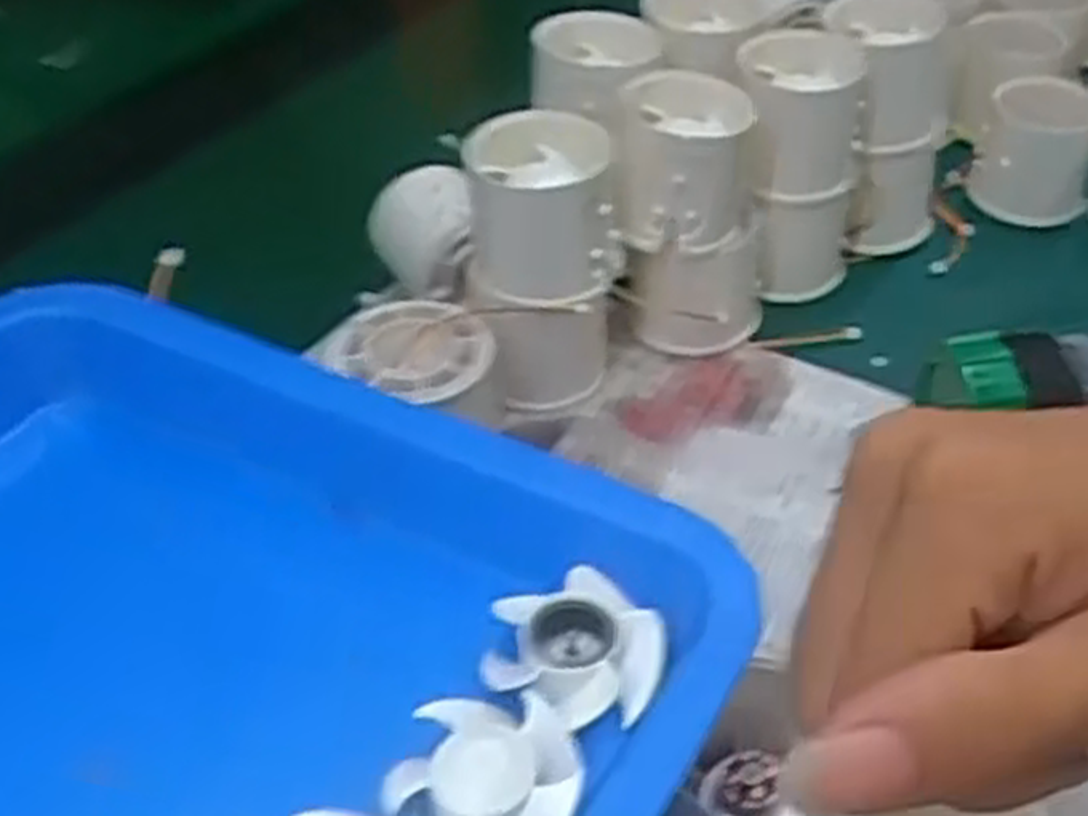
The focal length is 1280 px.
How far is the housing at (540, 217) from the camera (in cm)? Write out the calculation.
Opposite edges: (539, 109), (539, 301)
True span ≈ 7.0 cm
Apparent span = 301 − 109 = 192 px
Depth = focal length × true span / apparent span = 1280 × 7.0 / 192 = 46.7 cm
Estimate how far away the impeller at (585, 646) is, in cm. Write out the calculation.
Opposite edges: (481, 658), (666, 658)
True span ≈ 4.7 cm
Apparent span = 666 − 481 = 185 px
Depth = focal length × true span / apparent span = 1280 × 4.7 / 185 = 32.5 cm
